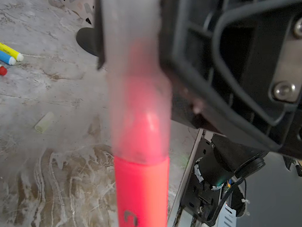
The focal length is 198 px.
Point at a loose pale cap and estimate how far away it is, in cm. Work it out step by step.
Location: (44, 122)
Endpoints: (37, 131), (53, 114)
Size in the image = √((53 - 37)² + (131 - 114)²) = 23 px
True size ≈ 4.0 cm
Depth = focal length · true size / size in the image = 198 · 4.0 / 23 = 34.4 cm
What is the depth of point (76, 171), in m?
0.311
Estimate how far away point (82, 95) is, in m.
0.417
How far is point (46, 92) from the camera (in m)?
0.380
